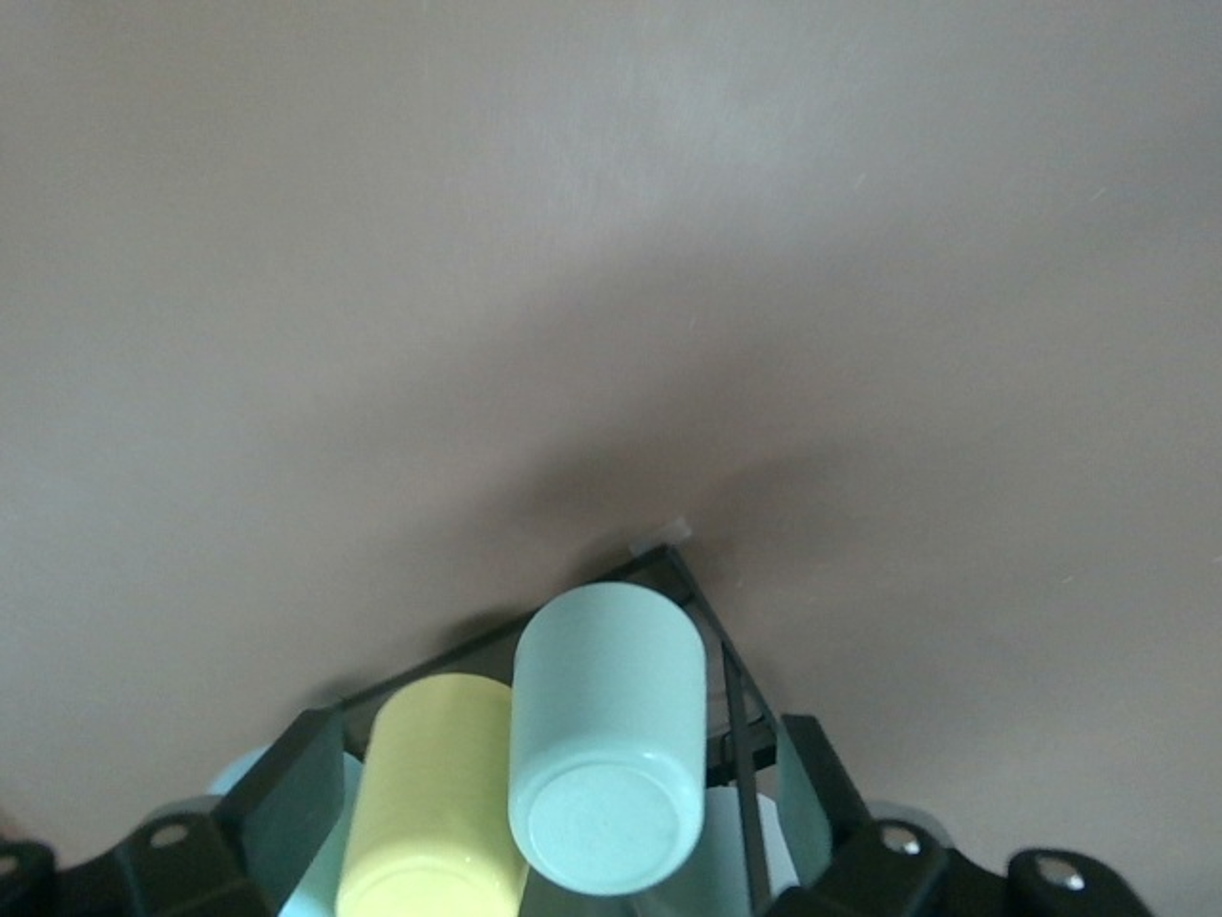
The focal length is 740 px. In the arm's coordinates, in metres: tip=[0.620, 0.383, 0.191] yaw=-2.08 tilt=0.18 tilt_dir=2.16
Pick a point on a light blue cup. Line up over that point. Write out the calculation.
Light blue cup: at (608, 663)
Spot straight below the gripper: (621, 477)
Gap right in the picture ≈ 0.004 m
Gap up in the picture ≈ -0.019 m
Picture right, in the arm's axes = (cos(yaw), sin(yaw)) = (cos(-2.08), sin(-2.08)) = (-0.487, -0.873)
Picture up, in the arm's axes = (-sin(yaw), cos(yaw)) = (0.873, -0.487)
Move = gap right · picture right + gap up · picture up = 0.004 · (-0.487, -0.873) + (-0.019) · (0.873, -0.487) = (-0.019, 0.006) m
Goal = tip + move = (0.620, 0.383) + (-0.019, 0.006) = (0.601, 0.389) m
Distance to move = √((-0.019)² + 0.006²) = 0.01992 m
Lined up before moving (within 0.02 m)? 0.01992 < 0.02, so yes
